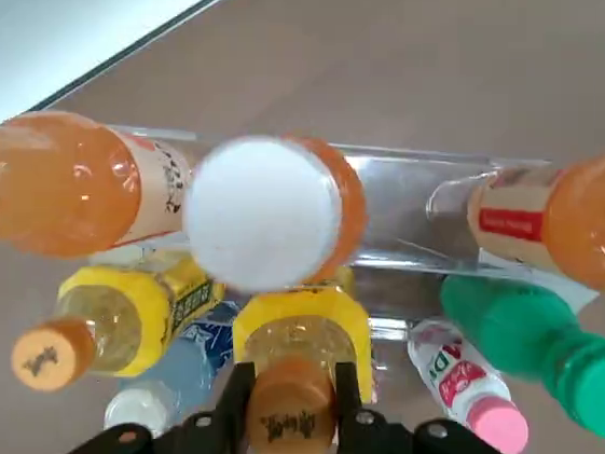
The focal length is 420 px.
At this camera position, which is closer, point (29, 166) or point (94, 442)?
point (94, 442)

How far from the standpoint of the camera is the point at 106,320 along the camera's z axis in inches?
8.20

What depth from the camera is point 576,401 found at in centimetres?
18.6

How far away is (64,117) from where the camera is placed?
17.6 centimetres

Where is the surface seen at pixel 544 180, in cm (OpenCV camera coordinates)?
(12.0, -2.3, 20.1)

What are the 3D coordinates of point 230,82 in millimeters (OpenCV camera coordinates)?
(-81, -163, 477)

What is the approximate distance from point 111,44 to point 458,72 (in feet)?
1.288

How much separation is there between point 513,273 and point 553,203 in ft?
0.359

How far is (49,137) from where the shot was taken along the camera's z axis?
0.515 feet

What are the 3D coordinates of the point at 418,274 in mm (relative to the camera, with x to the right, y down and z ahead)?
(127, 52, 449)

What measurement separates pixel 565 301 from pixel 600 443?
1.141 ft

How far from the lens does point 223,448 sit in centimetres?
10.6

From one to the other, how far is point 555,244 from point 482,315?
0.368ft

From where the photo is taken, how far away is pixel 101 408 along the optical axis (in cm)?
51.4

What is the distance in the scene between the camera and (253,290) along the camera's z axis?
0.104 metres

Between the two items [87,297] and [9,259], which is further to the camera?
[9,259]

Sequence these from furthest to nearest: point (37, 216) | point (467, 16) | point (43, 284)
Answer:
point (43, 284) > point (467, 16) > point (37, 216)

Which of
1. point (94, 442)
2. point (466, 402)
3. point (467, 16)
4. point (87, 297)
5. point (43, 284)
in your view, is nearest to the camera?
point (94, 442)

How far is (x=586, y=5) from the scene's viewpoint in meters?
0.445

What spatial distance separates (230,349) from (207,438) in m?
0.293

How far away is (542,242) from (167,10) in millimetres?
462

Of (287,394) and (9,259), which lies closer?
(287,394)

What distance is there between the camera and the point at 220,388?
484mm
